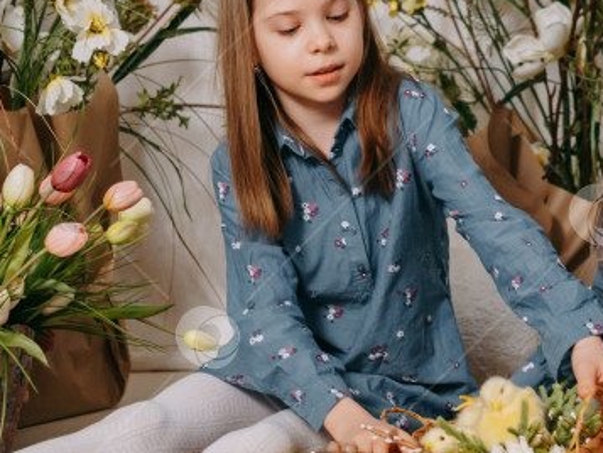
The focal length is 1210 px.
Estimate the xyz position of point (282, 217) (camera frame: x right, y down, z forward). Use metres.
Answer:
(-0.02, -0.01, 1.47)

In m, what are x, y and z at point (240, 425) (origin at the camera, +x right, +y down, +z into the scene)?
(-0.07, 0.24, 1.48)

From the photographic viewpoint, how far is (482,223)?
1.39 m

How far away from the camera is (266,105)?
149 centimetres

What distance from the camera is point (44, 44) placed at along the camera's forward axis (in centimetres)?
162

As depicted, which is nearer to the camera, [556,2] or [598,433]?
[598,433]

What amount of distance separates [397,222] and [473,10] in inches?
21.4

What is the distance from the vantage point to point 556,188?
1.69 meters

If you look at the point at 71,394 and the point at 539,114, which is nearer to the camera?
the point at 71,394

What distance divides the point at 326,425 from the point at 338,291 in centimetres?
20

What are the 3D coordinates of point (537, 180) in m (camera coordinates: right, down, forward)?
(0.33, -0.06, 1.69)

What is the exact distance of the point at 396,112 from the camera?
1.48 m

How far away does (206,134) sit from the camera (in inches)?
79.6

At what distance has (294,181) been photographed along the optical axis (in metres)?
1.50

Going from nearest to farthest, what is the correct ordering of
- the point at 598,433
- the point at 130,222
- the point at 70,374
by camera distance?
the point at 598,433 < the point at 130,222 < the point at 70,374

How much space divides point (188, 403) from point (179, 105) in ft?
1.68

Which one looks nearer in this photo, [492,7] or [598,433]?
[598,433]

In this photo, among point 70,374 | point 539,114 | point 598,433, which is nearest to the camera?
point 598,433

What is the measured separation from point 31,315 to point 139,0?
0.56m

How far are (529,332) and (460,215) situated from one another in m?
0.34

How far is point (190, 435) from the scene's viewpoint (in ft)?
4.66

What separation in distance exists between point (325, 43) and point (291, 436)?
45 centimetres

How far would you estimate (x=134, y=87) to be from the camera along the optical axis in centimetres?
202
